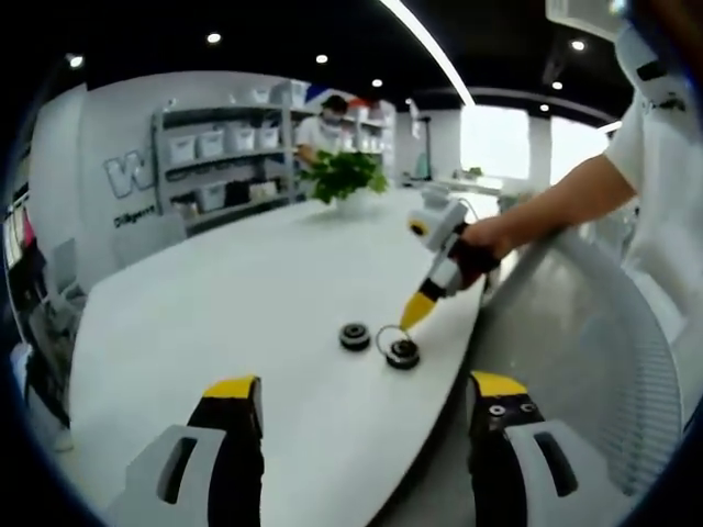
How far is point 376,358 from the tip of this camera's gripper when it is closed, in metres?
0.181

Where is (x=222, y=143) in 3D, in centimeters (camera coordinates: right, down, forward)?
(-137.1, -127.2, 180.3)

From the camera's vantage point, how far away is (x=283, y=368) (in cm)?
27.3

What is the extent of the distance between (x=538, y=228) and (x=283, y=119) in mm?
2702

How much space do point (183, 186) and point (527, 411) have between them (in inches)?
110.80

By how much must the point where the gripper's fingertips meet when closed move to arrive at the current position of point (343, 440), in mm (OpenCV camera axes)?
(-18, 109, 67)

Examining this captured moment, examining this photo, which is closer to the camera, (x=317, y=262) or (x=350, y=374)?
(x=350, y=374)

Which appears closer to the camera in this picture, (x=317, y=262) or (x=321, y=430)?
(x=321, y=430)

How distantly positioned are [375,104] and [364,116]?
0.759m

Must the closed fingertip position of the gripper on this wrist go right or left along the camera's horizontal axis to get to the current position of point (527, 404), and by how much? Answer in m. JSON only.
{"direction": "right", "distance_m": 0.065}

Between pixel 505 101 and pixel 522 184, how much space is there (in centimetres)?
195.1

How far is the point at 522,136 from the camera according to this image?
3.459 meters

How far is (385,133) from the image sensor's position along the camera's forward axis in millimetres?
4036

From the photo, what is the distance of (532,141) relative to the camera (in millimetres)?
3371

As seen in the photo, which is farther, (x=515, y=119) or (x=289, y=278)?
(x=515, y=119)

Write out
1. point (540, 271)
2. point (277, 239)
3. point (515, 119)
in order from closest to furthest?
1. point (540, 271)
2. point (277, 239)
3. point (515, 119)

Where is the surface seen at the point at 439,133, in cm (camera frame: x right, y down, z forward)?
(187.6, -313.6, 448.0)

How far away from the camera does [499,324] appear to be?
0.293 metres

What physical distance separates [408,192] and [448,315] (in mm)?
1494

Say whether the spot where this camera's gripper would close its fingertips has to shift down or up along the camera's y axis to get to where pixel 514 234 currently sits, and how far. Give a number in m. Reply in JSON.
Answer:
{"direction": "up", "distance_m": 0.105}

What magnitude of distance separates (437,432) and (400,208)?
3.559ft

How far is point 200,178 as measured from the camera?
1.996m

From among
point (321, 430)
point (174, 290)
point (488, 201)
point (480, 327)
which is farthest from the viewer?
point (488, 201)

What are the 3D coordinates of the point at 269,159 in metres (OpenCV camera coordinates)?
(-1.158, -1.430, 2.643)

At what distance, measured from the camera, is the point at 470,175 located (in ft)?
12.183

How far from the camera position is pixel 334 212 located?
1.109m

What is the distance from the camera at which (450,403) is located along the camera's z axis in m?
0.227
